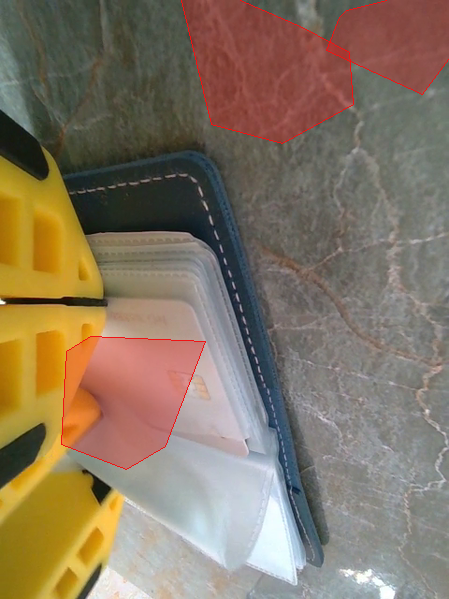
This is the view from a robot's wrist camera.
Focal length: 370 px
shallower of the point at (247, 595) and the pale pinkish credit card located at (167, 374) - The pale pinkish credit card located at (167, 374).
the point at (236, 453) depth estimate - 10.5 cm.
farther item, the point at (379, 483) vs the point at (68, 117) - The point at (379, 483).
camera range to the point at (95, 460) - 13.2 cm.
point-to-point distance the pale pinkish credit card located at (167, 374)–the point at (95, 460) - 6.3 cm.
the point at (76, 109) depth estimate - 7.2 cm.
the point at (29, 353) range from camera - 5.8 cm.
